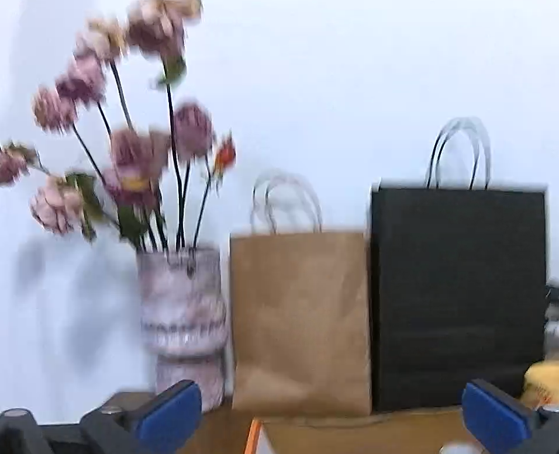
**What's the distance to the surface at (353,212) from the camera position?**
Approx. 26.9 in

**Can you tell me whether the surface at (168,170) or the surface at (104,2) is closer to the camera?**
The surface at (168,170)

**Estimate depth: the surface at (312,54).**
Approx. 27.2 in

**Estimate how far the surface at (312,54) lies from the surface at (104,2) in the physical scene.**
Approx. 17.2 in

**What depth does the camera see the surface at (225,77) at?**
Approx. 27.8 in

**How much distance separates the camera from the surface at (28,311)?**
Approx. 29.5 in

